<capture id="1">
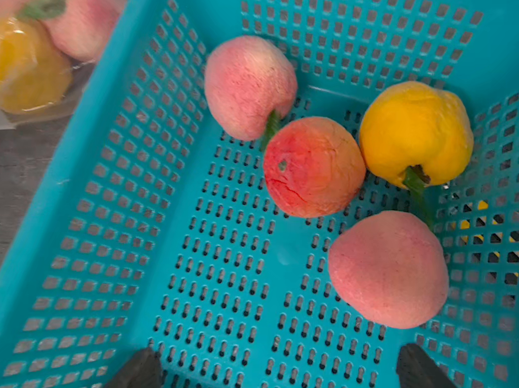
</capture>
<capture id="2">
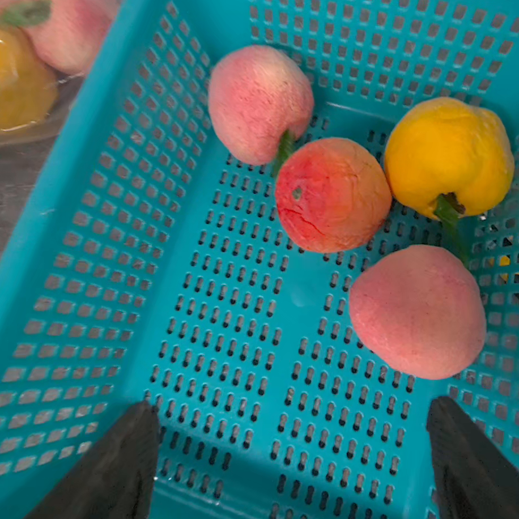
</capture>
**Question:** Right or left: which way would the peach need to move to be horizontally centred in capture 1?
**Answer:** left

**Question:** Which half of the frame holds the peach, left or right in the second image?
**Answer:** right

